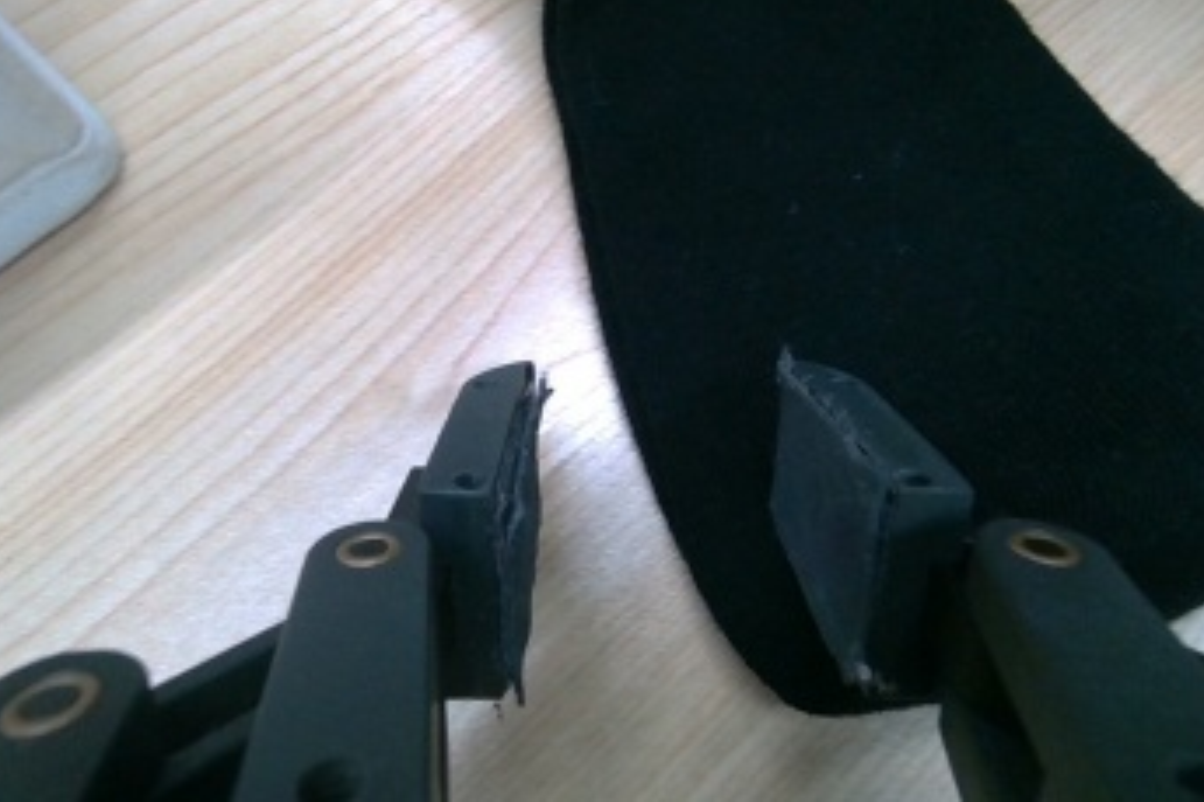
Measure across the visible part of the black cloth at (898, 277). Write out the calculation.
True span ≈ 10.2 cm
Edge pixels: (616, 366), (1177, 190)
Apparent span = √((1177 - 616)² + (366 - 190)²) = 588 px
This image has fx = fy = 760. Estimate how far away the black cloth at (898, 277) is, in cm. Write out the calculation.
Depth = focal length × true span / apparent span = 760 × 10.2 / 588 = 13.2 cm
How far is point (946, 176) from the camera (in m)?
0.131
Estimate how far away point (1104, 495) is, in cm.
11.0
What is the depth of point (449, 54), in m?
0.145
